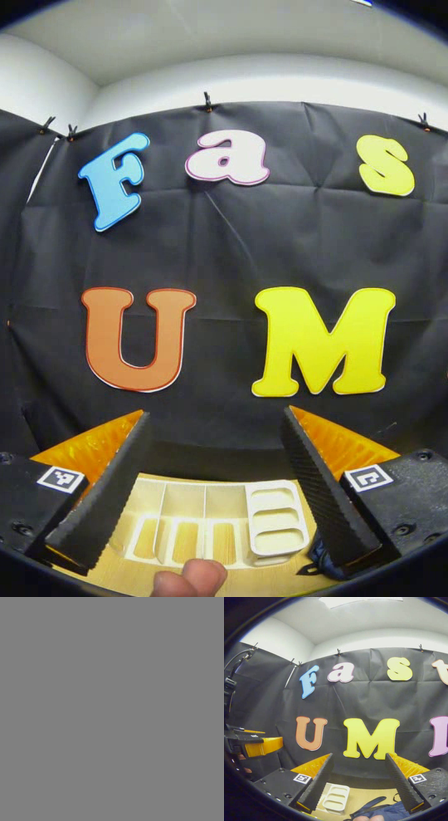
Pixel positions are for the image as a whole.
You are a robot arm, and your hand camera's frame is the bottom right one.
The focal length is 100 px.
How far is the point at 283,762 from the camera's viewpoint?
0.825 meters

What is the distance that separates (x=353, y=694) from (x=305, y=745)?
58.4cm

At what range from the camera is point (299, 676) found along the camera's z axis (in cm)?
109.3

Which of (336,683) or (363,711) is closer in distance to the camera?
(363,711)

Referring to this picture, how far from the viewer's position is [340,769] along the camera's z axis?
597 millimetres

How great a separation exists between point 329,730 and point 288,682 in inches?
36.83

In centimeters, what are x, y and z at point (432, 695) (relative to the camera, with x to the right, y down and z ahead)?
(61.5, -12.5, 44.8)

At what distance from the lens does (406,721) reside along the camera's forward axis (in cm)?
50.2

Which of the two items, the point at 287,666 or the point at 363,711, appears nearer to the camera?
the point at 363,711

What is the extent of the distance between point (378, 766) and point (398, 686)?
612 mm

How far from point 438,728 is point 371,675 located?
0.636 metres

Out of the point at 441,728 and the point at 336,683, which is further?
the point at 336,683

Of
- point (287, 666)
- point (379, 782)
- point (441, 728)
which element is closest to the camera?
point (441, 728)

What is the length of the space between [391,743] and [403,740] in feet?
0.260

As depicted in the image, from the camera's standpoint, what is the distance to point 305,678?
3.292ft

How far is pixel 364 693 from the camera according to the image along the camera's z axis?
2.259 feet

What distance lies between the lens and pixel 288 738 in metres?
0.857

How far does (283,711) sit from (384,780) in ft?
3.747

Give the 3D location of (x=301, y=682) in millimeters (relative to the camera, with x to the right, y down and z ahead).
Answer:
(-367, -318, 1009)

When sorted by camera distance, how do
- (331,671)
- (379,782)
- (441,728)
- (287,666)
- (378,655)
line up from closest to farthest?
1. (441,728)
2. (379,782)
3. (378,655)
4. (331,671)
5. (287,666)

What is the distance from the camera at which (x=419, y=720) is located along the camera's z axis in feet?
1.520

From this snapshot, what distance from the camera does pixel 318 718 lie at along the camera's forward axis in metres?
0.784

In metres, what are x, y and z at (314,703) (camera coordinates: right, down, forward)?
(-0.177, -0.058, 0.851)
